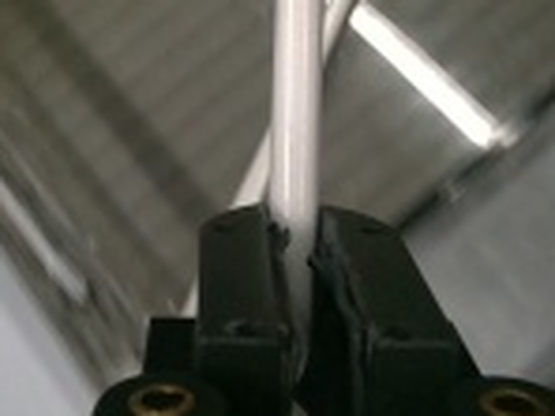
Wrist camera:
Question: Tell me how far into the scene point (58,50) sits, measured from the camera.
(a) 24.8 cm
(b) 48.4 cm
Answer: a

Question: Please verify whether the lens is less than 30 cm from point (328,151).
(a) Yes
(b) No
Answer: a

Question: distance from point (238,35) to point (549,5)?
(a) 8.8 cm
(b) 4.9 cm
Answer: a

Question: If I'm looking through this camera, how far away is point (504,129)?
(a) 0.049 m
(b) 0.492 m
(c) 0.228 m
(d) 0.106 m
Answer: c

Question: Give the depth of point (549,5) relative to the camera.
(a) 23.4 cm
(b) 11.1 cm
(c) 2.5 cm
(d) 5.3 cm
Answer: a

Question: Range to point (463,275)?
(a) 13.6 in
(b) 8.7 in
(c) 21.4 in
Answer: b

